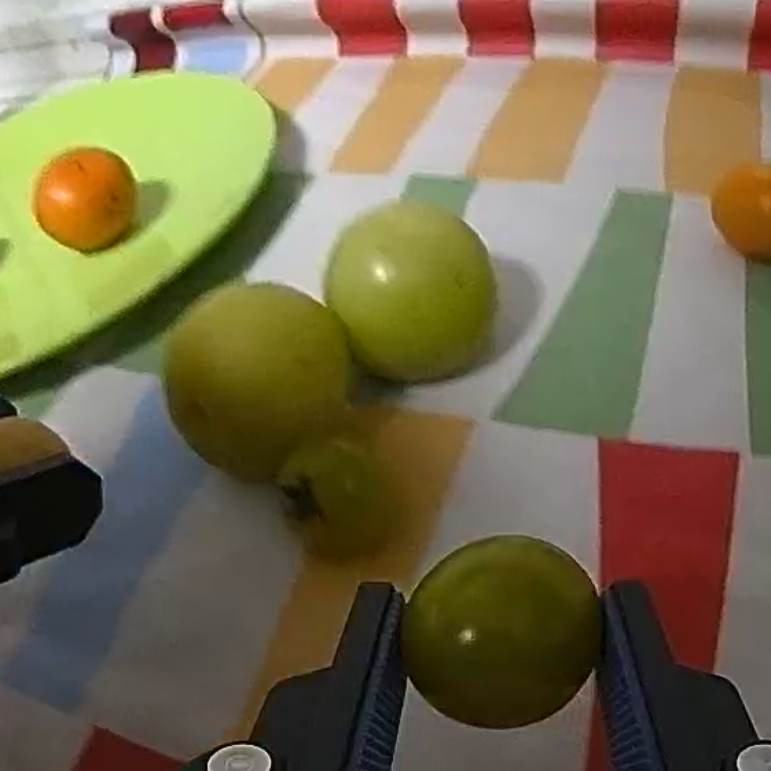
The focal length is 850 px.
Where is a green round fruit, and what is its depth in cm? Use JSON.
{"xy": [506, 619], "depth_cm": 10.8}
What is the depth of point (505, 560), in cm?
11.3
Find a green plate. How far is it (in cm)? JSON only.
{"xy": [194, 140], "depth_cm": 34.0}
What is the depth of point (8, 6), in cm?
44.5
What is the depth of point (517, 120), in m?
0.340
